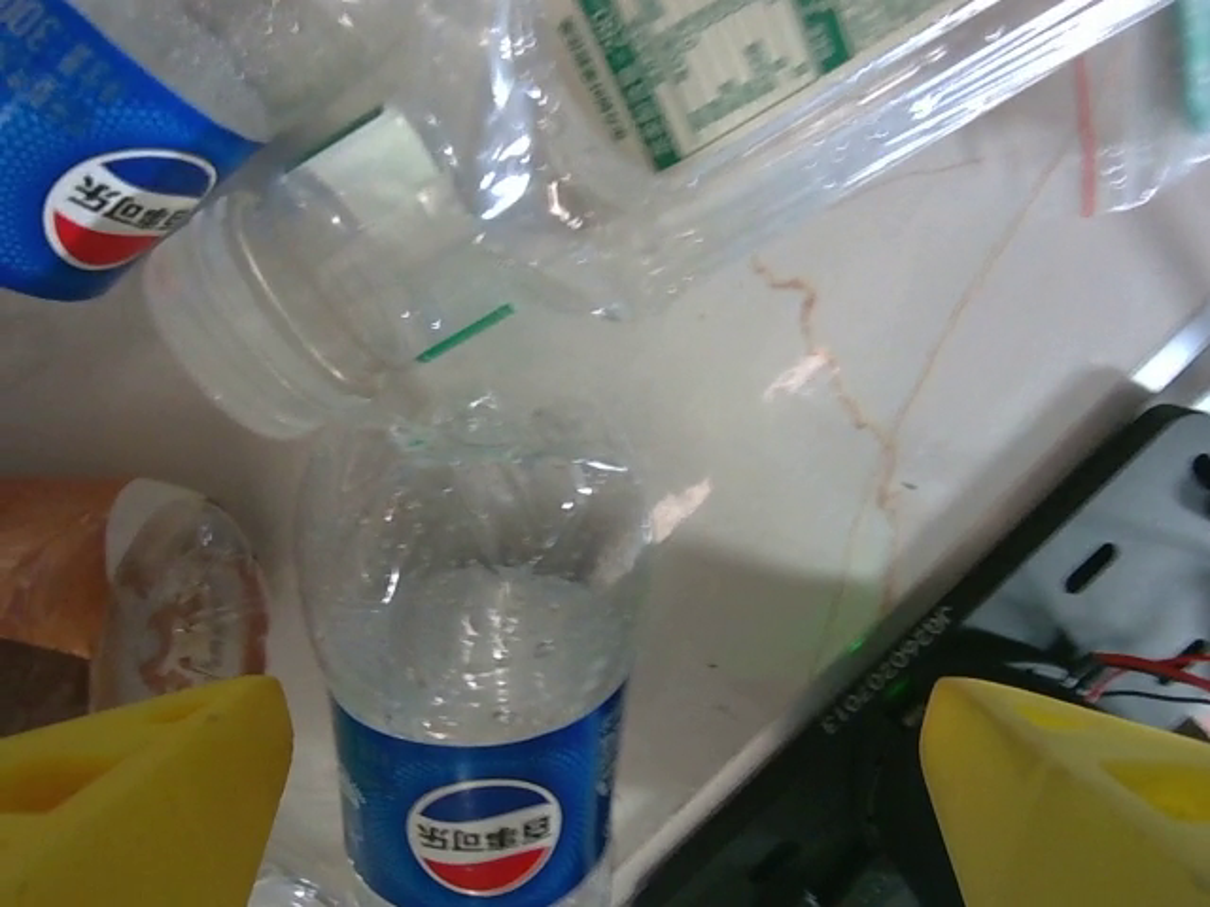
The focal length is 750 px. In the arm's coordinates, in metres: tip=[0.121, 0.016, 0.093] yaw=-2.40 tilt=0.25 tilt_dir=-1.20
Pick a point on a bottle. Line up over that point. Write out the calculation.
Bottle: at (456, 802)
Spot straight below the gripper: (594, 611)
Error right in the image ~ -0.024 m
Error up in the image ~ -0.031 m
Image right, in the arm's axes = (cos(yaw), sin(yaw)) = (cos(-2.40), sin(-2.40)) = (-0.737, -0.675)
Image up, in the arm's axes = (-sin(yaw), cos(yaw)) = (0.675, -0.737)
Move = error right * image right + error up * image up = -0.024 * (-0.737, -0.675) + (-0.031) * (0.675, -0.737) = (-0.003, 0.039) m
New position = tip + move = (0.121, 0.016) + (-0.003, 0.039) = (0.118, 0.055) m
Distance to move = sqrt((-0.003)**2 + 0.039**2) = 0.039 m
Lined up before the move (within 0.02 m)? 0.039 >= 0.02, so no
